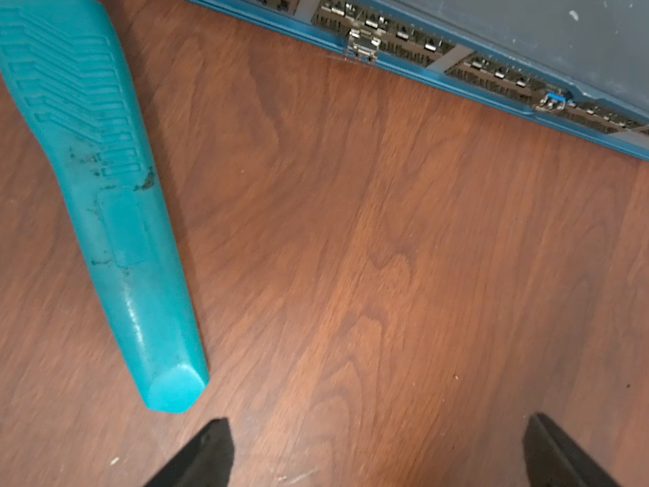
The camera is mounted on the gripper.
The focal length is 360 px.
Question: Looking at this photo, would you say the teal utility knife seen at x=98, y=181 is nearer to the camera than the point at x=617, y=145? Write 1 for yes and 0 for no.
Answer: 1

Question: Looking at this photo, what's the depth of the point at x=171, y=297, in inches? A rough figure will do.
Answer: 6 in.

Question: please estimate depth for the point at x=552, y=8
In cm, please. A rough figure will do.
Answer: 14 cm.

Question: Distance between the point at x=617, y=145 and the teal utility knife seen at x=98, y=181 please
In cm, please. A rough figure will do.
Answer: 28 cm.

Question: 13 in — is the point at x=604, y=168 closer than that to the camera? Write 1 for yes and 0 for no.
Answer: 1

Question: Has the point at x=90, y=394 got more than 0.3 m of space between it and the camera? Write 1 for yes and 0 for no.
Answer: 0

